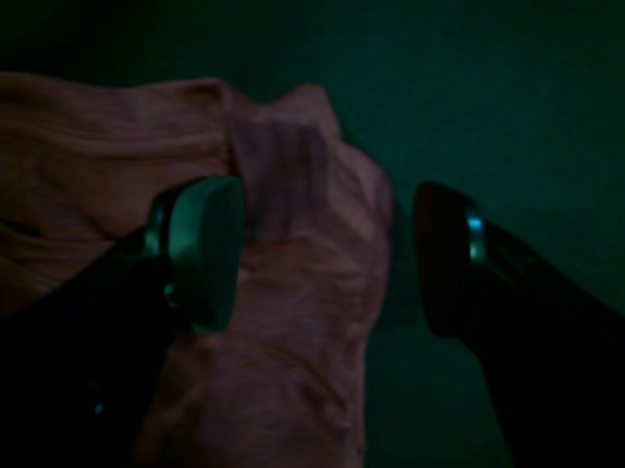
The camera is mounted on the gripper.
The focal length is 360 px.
Input: How far is the surface at 422,58 from me, looking through this camera?
A: 273 mm
B: 156 mm
Output: B
Input: The surface at 185,70 closer than 310 mm to the lens?
A: Yes
B: No
Output: A
Input: From this vantage point, how far off is the surface at 584,205?
A: 250 mm
B: 365 mm
C: 117 mm
D: 171 mm
Output: D
Input: How far is the surface at 556,154 from me, looking through this camera?
A: 93 mm
B: 165 mm
Output: B
Input: What is the depth value of the surface at 277,52?
A: 497 mm
B: 280 mm
C: 158 mm
Output: C
Input: Give me the range from the camera to the surface at 374,171.
A: 26 mm
B: 87 mm
C: 48 mm
D: 161 mm
Output: D
Input: What's the depth of the surface at 194,79 in this frame?
A: 656 mm
B: 323 mm
C: 159 mm
D: 79 mm
Output: C
